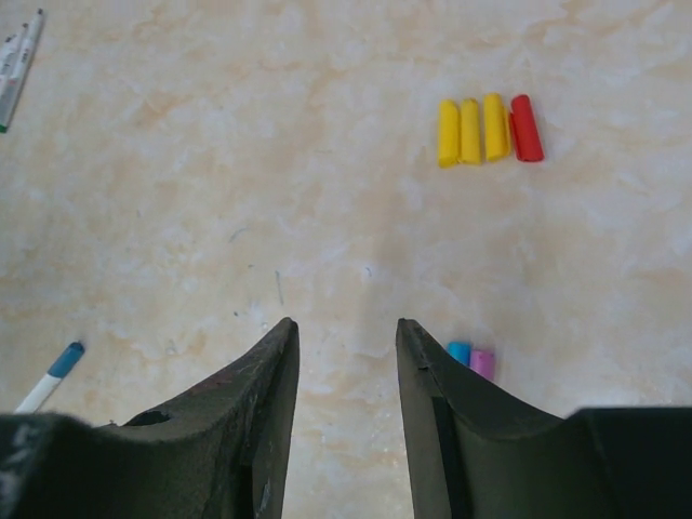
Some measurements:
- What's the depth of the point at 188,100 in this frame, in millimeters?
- 392 mm
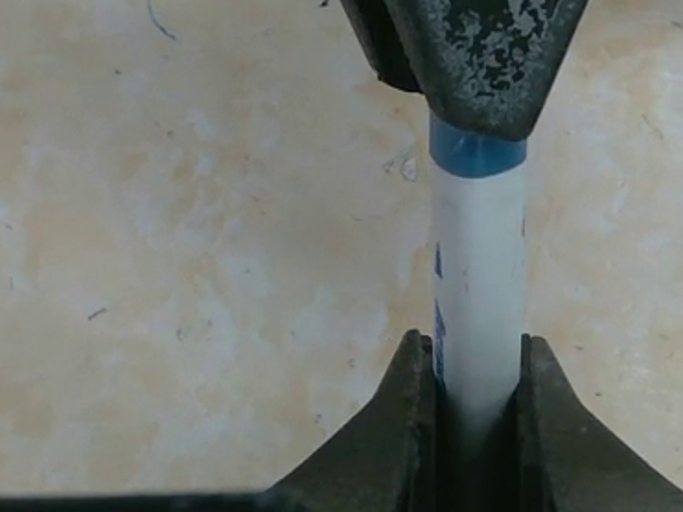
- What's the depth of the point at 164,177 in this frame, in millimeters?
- 287 mm
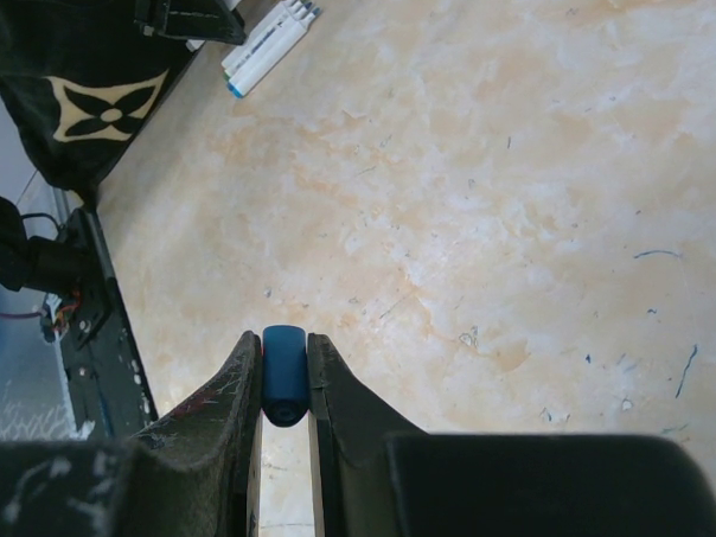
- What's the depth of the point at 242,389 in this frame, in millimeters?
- 97 mm
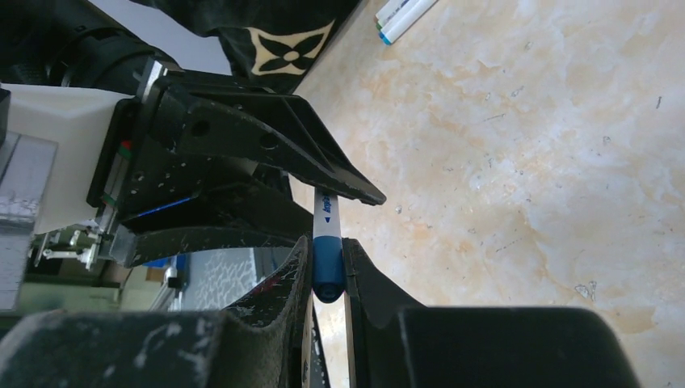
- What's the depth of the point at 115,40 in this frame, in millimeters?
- 169 mm
